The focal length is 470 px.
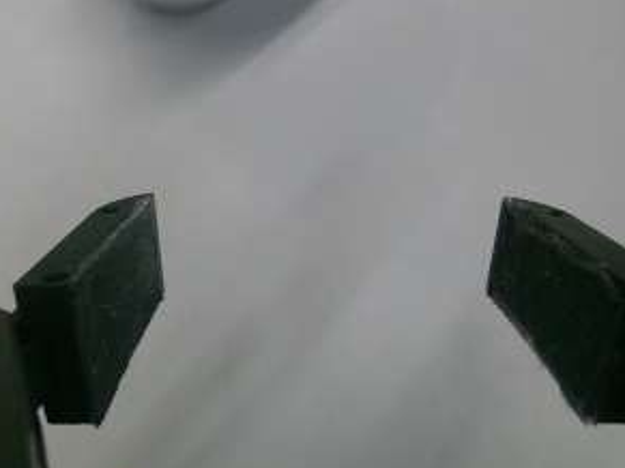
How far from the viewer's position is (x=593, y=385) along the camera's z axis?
0.078 m

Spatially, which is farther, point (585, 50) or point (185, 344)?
point (585, 50)

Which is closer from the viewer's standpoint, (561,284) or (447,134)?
(561,284)

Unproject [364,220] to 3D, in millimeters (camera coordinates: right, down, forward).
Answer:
(20, -5, 181)

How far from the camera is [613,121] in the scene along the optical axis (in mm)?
206

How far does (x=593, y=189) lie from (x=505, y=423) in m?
0.103

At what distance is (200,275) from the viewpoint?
16.8 centimetres

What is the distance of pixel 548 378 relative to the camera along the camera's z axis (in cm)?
16.5

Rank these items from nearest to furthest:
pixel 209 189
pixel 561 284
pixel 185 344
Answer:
pixel 561 284, pixel 185 344, pixel 209 189

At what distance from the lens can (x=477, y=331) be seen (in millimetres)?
169

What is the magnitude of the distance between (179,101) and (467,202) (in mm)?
125

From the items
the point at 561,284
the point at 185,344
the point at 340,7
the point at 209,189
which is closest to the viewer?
the point at 561,284

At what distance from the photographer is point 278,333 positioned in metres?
0.163

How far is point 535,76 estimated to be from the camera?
0.210m

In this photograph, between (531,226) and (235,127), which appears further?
(235,127)

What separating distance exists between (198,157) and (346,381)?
10.2cm

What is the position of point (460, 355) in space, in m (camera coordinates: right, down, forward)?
(0.052, 0.043, 0.166)

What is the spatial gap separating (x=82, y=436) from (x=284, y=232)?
96 mm

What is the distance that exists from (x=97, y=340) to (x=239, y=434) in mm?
88

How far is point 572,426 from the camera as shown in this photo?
160mm

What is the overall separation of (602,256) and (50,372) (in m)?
0.093

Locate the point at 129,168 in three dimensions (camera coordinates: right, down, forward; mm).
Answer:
(-72, -26, 180)

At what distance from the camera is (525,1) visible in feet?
0.739
